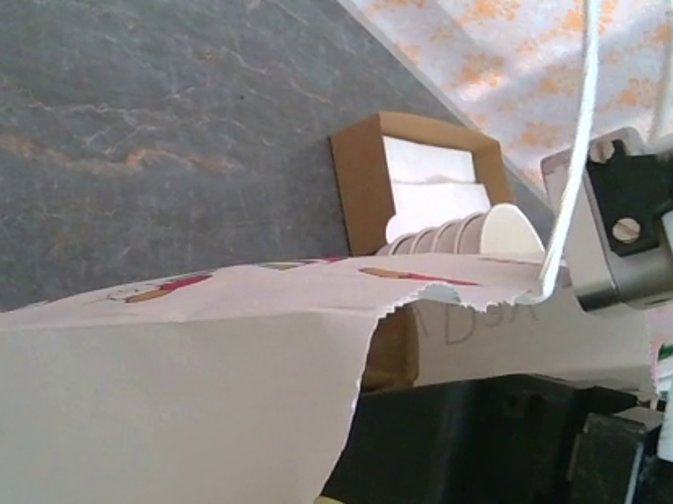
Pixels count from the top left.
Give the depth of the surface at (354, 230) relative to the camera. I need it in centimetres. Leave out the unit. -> 55.0
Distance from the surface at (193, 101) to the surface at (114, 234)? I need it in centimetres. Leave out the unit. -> 12.8
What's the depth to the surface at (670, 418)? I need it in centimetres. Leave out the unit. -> 13.0
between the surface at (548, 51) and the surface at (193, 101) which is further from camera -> surface at (548, 51)
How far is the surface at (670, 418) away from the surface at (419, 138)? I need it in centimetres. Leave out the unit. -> 51.5
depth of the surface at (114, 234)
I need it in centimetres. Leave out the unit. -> 38.7
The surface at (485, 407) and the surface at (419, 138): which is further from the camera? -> surface at (419, 138)
